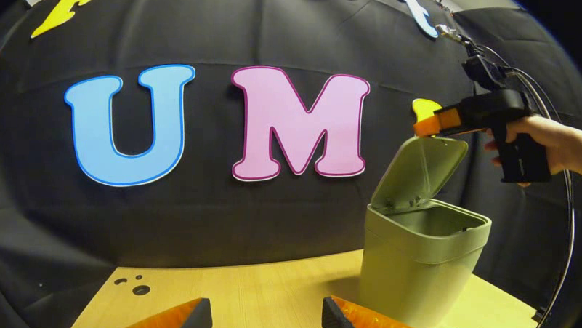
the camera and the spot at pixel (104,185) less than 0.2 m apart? No
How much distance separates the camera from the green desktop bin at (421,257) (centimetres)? 27 cm
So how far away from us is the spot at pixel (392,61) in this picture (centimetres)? 62 cm
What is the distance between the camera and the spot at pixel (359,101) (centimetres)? 59 cm
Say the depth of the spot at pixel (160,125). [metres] 0.45 m
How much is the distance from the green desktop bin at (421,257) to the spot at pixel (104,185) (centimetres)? 67 cm
